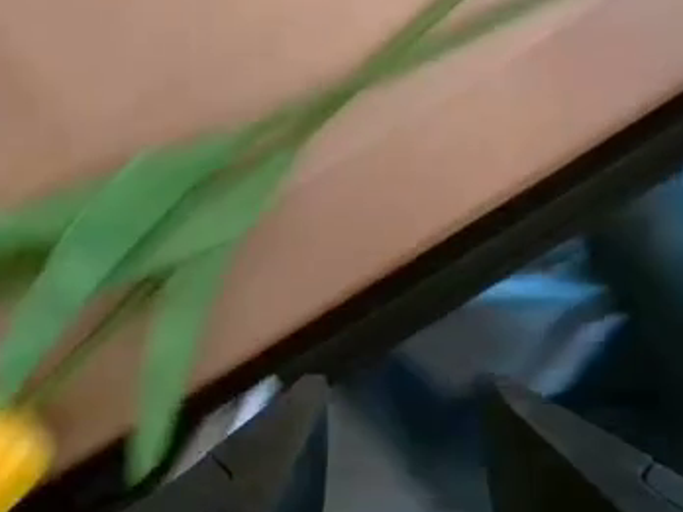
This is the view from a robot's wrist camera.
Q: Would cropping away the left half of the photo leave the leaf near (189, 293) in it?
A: no
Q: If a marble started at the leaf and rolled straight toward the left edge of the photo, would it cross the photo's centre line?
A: no
